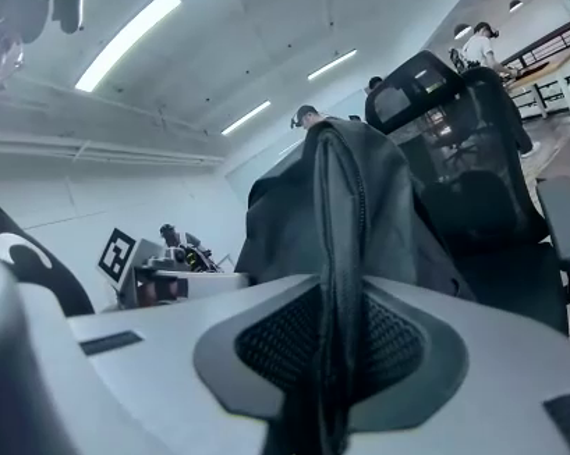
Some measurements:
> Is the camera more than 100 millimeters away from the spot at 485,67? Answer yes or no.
Yes
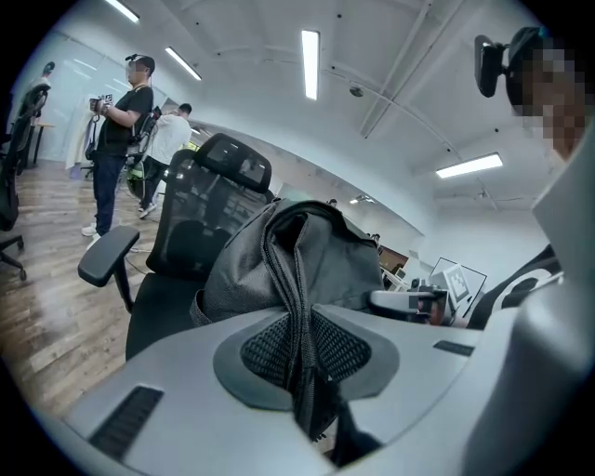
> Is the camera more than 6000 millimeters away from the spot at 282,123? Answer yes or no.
No
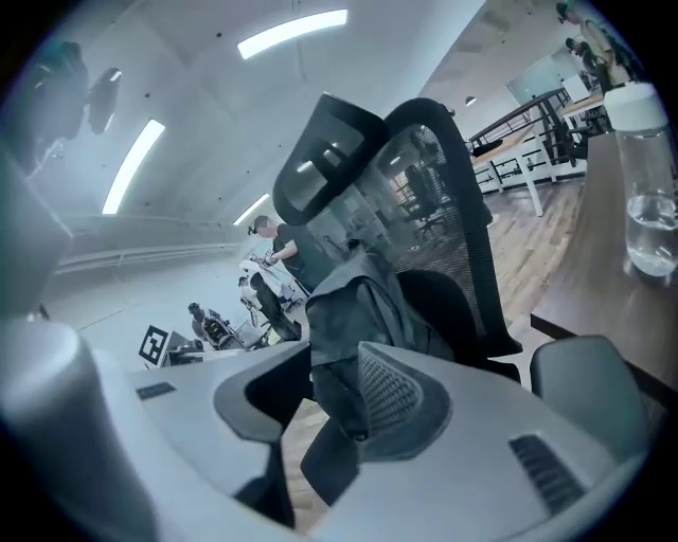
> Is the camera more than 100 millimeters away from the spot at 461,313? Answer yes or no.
Yes
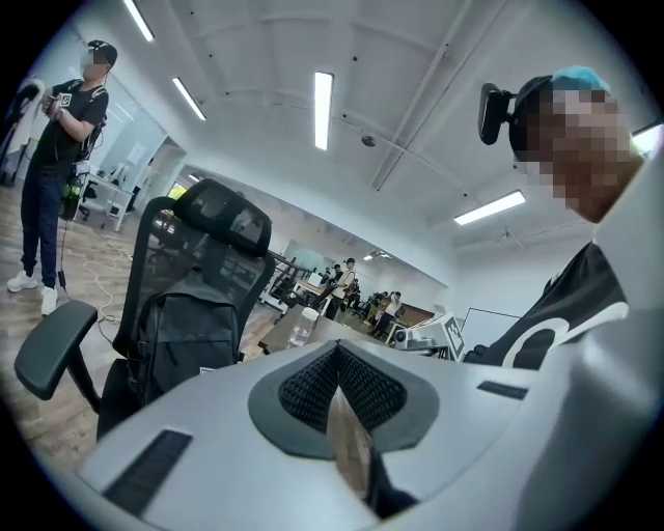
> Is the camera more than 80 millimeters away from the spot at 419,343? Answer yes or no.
Yes
